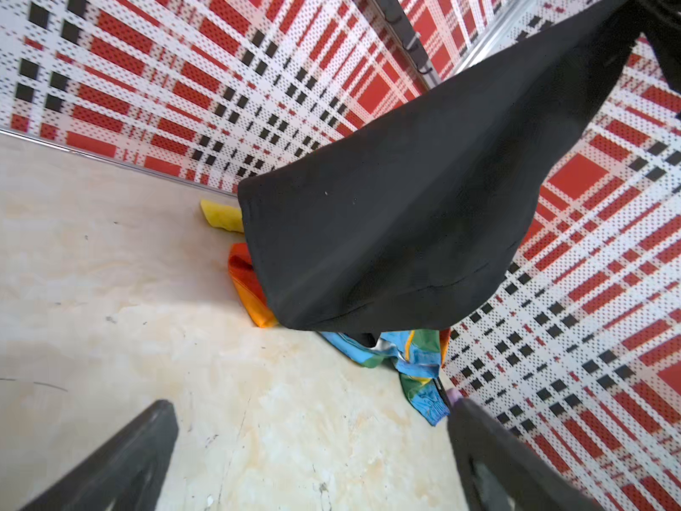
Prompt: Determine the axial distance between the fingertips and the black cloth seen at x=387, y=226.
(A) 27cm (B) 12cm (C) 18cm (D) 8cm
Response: (C) 18cm

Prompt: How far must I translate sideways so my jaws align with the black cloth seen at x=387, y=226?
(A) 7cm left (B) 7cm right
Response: (B) 7cm right

